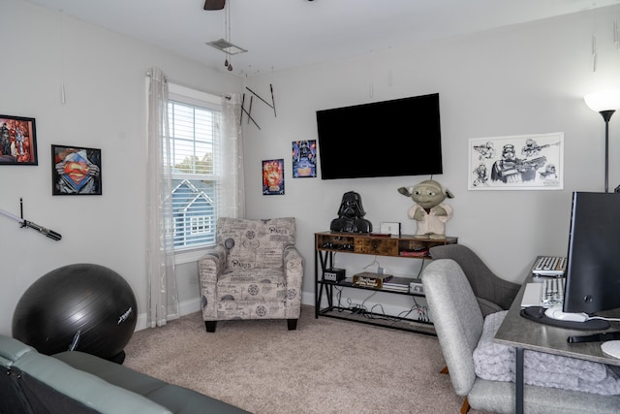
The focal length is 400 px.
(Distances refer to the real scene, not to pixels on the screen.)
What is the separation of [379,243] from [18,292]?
9.11 ft

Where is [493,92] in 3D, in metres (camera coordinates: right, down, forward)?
(1.53, -0.95, 3.34)

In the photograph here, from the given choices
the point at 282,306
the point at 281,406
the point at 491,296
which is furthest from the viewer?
the point at 282,306

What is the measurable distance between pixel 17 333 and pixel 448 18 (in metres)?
3.62

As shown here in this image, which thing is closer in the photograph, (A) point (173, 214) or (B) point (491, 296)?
(B) point (491, 296)

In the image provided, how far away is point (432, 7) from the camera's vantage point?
115 inches

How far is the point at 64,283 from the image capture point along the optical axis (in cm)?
238

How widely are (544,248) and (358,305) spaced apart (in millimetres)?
1766

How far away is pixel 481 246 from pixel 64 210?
3.38 meters

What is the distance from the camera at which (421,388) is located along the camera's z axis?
8.01 feet

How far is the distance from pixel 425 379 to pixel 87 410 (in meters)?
2.21

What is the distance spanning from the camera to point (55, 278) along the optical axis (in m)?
2.41

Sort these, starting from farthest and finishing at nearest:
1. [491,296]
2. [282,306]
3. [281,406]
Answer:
1. [282,306]
2. [491,296]
3. [281,406]

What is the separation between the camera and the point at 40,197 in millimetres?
2920

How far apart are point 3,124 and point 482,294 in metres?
3.49

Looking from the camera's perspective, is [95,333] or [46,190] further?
[46,190]

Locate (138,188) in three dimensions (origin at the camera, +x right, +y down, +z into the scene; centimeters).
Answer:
(-154, -16, 359)

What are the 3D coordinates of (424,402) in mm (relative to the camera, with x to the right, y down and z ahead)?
(652, 1111, 2273)

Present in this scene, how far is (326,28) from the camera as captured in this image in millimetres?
3312

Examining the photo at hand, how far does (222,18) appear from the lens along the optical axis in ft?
10.3

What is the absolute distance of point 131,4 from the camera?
291cm

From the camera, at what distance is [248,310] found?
343 cm
